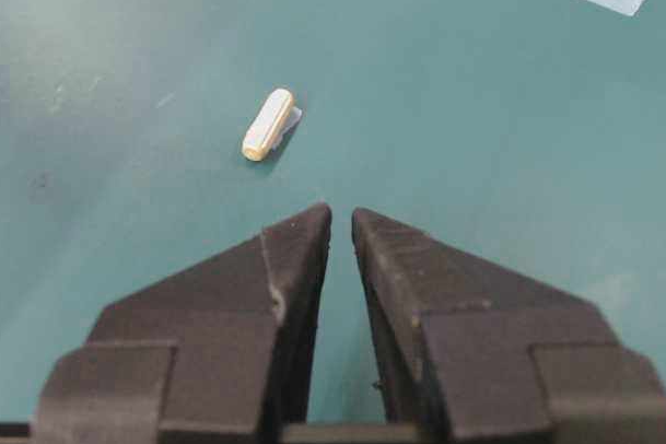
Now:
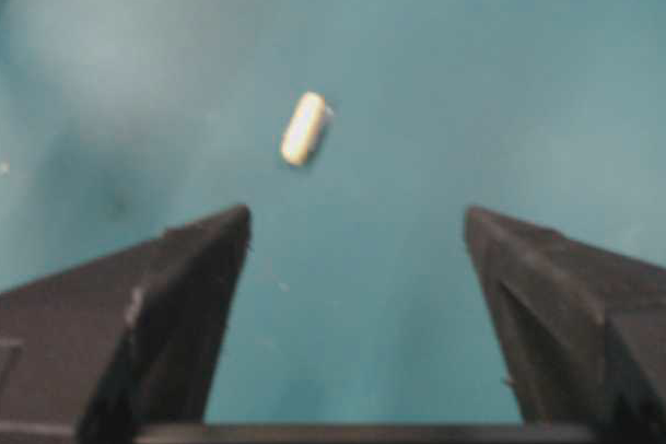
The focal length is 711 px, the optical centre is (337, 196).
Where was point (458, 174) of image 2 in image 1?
[435, 193]
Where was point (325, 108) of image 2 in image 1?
[293, 107]
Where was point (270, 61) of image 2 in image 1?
[238, 54]
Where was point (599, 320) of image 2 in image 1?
on the gripper
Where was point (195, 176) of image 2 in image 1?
[139, 162]
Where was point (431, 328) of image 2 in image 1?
hidden
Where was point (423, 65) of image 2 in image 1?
[403, 79]
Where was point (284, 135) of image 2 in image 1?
[247, 129]
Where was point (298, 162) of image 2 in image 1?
[258, 159]
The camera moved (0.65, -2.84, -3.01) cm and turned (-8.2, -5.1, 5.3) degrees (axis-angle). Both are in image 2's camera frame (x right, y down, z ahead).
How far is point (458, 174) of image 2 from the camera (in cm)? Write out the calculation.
Same point in image 1: (435, 193)
Lens distortion: small
Corrected for the turn = (435, 193) rotated by (8.2, 5.1, -5.3) degrees = (497, 77)
Shift in y = 77 - 174 = -97 px
Pixels from centre = 77 - 196 = -119 px
Depth = (focal length * move down - pixels from centre * move ahead) / shift = (711 * (-2.84) - (-119) * (-3.01)) / (-97) = (-2019.24 - 358.19) / (-97) = -2377.43 / (-97) = 24.5 cm
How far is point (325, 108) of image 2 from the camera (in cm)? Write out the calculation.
Same point in image 1: (293, 107)
Lens distortion: small
Corrected for the turn = (293, 107) rotated by (8.2, 5.1, -5.3) degrees = (343, 3)
Shift in y = 3 - 108 = -105 px
Pixels from centre = 3 - 196 = -193 px
Depth = (focal length * move down - pixels from centre * move ahead) / shift = (711 * (-2.84) - (-193) * (-3.01)) / (-105) = (-2019.24 - 580.93) / (-105) = -2600.17 / (-105) = 24.8 cm
